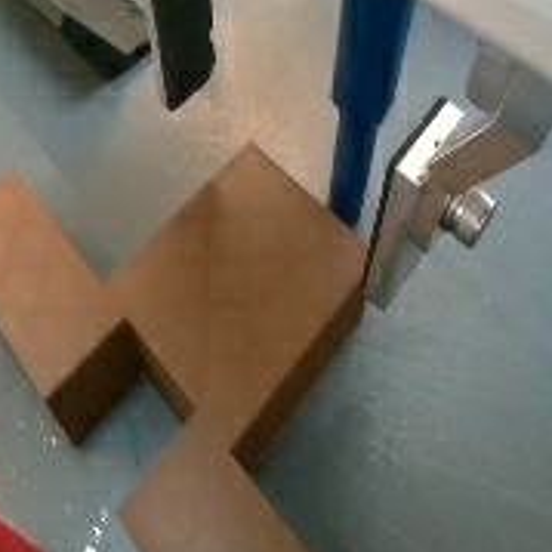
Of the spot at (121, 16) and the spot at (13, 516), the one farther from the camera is the spot at (121, 16).
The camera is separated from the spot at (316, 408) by 17 centimetres.
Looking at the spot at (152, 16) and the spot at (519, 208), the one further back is the spot at (519, 208).
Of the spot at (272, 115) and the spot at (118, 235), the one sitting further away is the spot at (272, 115).
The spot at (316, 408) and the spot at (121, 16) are 19 centimetres apart.
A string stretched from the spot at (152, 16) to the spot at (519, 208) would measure 16 centimetres.
